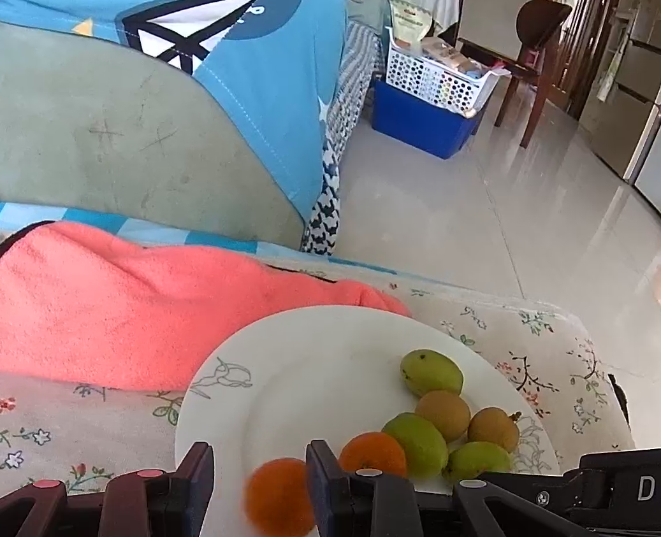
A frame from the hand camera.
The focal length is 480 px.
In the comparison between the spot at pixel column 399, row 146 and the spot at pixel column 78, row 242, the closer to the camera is the spot at pixel column 78, row 242.
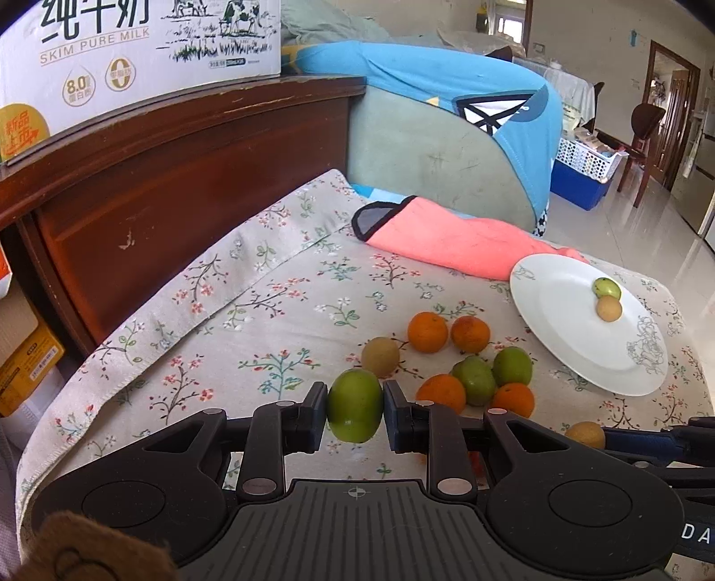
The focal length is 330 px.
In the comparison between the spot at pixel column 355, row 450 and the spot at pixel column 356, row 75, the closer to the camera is the spot at pixel column 355, row 450.
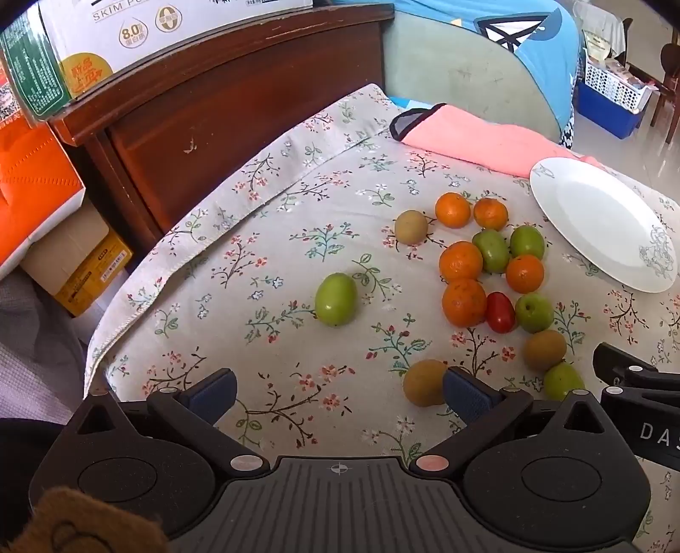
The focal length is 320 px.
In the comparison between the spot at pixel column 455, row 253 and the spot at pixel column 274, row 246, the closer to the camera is the spot at pixel column 455, row 253.
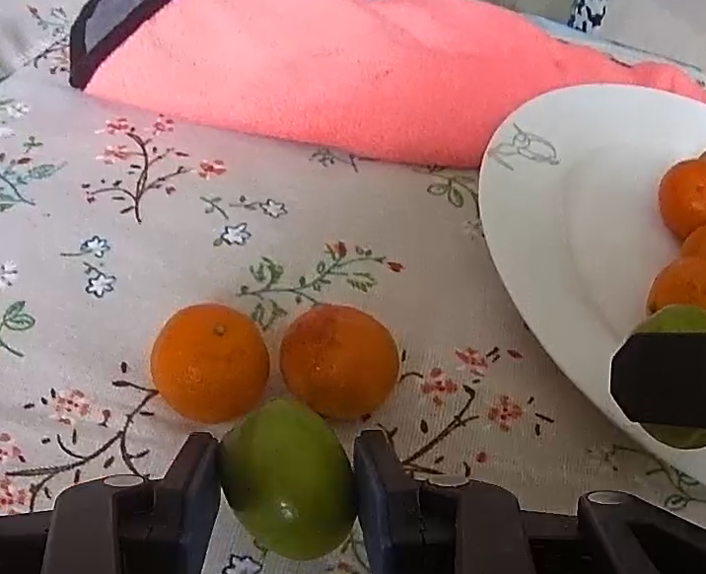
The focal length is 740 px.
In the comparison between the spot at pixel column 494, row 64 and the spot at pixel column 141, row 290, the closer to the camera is the spot at pixel column 141, row 290.
